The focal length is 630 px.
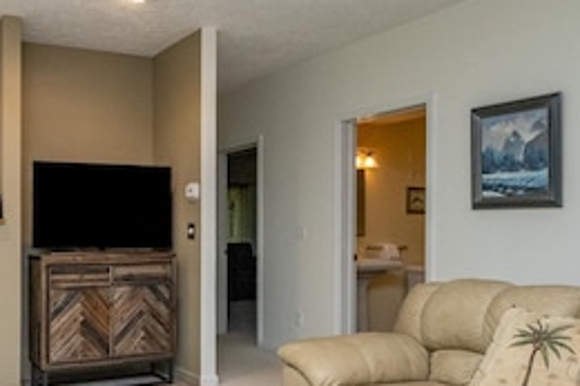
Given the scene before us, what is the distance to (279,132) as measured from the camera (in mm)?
6176

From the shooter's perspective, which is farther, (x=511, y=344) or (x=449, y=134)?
(x=449, y=134)

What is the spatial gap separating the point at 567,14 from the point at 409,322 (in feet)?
6.89

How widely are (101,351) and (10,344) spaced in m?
0.67

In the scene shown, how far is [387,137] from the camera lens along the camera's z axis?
778cm

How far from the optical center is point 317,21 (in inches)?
194

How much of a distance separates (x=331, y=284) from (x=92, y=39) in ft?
9.11

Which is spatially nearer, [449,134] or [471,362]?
[471,362]

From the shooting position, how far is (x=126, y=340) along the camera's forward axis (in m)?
4.45

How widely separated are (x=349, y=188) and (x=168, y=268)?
168 centimetres

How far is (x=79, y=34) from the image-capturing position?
15.6ft

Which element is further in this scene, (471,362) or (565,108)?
(565,108)

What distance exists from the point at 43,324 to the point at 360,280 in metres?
2.99

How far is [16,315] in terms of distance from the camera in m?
4.06

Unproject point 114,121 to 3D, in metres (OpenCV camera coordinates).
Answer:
(-1.47, -0.60, 5.18)

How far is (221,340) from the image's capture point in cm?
679

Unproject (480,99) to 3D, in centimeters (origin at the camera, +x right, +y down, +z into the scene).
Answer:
(113, -56, 461)

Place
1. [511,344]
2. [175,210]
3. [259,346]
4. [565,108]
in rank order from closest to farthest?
[511,344] < [565,108] < [175,210] < [259,346]

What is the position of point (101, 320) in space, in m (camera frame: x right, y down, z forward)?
(-1.37, 0.92, 4.36)

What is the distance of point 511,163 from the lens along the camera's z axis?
4.37 m

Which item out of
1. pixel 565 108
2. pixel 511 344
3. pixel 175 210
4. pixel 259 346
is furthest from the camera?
pixel 259 346

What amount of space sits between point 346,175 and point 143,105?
1786 mm

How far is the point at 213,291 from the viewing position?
473cm
